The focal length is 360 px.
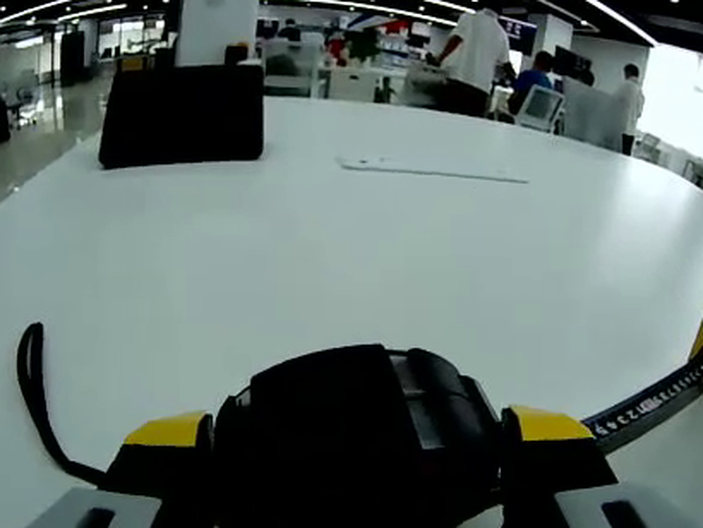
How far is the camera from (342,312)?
0.753 ft

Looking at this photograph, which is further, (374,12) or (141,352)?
(374,12)

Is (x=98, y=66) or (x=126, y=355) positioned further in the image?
(x=98, y=66)

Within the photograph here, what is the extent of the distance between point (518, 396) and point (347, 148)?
0.453 meters

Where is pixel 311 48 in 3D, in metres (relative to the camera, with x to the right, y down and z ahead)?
(-0.362, -1.779, 2.653)

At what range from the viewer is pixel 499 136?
2.723 feet

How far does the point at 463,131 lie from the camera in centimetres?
79.8

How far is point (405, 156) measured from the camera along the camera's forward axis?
53.5cm

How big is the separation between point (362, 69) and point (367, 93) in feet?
0.841

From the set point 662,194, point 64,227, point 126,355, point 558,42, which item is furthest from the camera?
point 558,42

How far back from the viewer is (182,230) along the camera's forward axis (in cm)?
28.9

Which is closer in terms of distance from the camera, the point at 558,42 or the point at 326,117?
the point at 326,117

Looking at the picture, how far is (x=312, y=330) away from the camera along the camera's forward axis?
0.702 feet

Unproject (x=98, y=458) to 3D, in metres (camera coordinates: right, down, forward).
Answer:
(-0.116, 0.091, 0.119)

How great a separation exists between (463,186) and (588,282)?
22.2 centimetres

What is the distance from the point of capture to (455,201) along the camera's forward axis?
1.340 ft

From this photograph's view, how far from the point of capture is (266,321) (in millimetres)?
214

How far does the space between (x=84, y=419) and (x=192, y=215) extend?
8.59 inches

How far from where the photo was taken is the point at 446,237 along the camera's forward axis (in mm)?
329

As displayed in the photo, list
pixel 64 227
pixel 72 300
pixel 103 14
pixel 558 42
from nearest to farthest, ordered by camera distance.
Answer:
pixel 72 300
pixel 64 227
pixel 103 14
pixel 558 42

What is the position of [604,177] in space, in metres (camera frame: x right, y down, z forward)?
(0.582, -0.190, 0.677)

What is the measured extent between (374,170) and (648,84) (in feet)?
22.187

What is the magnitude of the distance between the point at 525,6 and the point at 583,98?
19.533 ft
